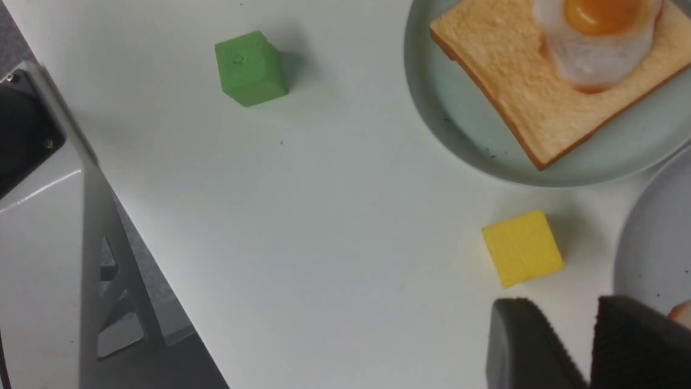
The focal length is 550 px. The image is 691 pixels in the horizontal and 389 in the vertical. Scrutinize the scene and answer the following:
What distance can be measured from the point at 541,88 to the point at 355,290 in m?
0.171

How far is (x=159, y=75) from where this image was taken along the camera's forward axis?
43.4 cm

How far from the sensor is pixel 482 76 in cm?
34.4

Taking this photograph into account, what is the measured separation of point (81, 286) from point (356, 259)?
0.255m

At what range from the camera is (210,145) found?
412mm

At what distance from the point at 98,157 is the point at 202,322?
0.159m

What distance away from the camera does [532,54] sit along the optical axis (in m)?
0.337

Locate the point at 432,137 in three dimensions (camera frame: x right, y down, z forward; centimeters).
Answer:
(5.4, -3.5, 34.6)

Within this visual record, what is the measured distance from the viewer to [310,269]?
14.75 inches

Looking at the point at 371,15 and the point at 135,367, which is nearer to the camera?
the point at 371,15

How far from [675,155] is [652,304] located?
0.275 ft

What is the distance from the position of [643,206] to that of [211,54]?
31.2 cm

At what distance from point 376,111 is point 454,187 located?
0.075 meters

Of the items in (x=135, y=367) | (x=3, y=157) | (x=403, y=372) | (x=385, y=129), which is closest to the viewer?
(x=403, y=372)

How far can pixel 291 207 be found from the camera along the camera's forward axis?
38.6 centimetres

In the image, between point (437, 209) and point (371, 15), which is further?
point (371, 15)

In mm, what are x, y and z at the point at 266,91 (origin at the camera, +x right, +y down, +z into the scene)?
(-55, -72, 387)

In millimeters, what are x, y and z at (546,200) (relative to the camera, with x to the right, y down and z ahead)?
(123, 4, 340)

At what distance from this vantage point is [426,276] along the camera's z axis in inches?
13.88

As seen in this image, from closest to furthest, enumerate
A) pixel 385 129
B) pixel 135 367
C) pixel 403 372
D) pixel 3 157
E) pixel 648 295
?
1. pixel 648 295
2. pixel 403 372
3. pixel 385 129
4. pixel 3 157
5. pixel 135 367

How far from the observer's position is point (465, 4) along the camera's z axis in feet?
1.159

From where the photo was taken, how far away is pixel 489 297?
34.0cm

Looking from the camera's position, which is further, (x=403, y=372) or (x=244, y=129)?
(x=244, y=129)
